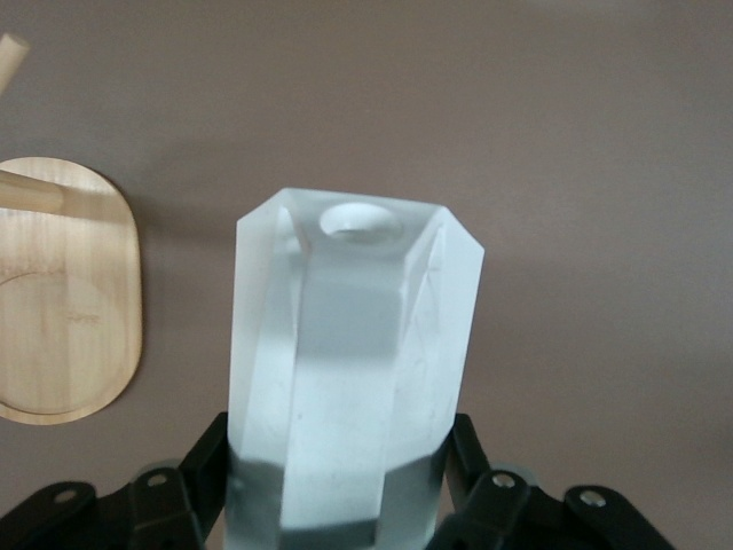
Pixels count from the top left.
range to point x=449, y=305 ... 11.9 cm
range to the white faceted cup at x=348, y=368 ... 10.3 cm
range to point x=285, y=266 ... 10.6 cm
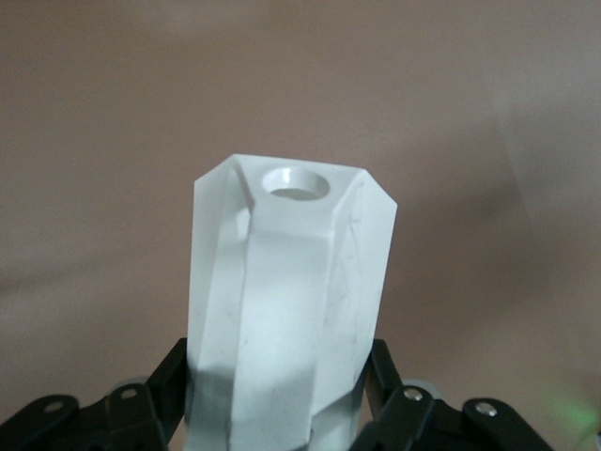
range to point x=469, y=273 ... 61.3 cm
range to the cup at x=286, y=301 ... 9.9 cm
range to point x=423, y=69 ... 60.5 cm
